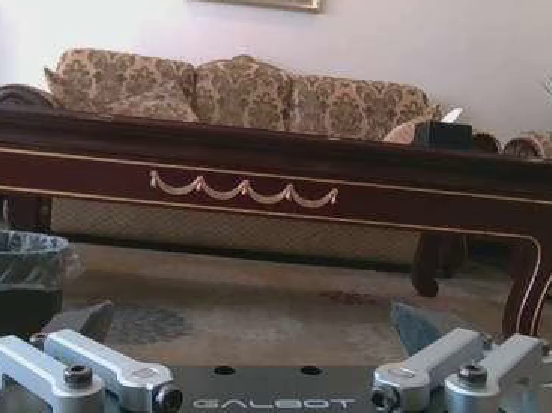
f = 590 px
Relative to the camera, the surface at (316, 80) sits at a depth of 3.22 meters.
From the camera's viewpoint, the closer of the surface at (542, 263) and the surface at (119, 125) is the surface at (119, 125).
The estimated depth of the surface at (432, 170) from the camera is 1.46 meters.
Relative to the surface at (15, 265), the surface at (54, 8) is further back by 2.42 meters.
From where the picture was taken, the surface at (54, 138) is about 1.35 meters away.
Between the surface at (54, 8) and the surface at (542, 263), the distance is 2.92 meters.
